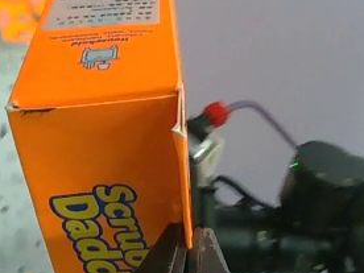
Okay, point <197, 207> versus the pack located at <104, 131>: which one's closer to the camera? The pack located at <104, 131>.
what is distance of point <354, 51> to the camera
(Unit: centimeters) 77.8 cm.
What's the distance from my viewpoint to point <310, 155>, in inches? 15.7 in.
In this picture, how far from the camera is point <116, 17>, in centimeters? 14.5 cm.
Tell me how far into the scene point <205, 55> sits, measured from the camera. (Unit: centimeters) 85.6 cm.
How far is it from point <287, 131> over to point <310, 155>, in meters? 0.429 m.
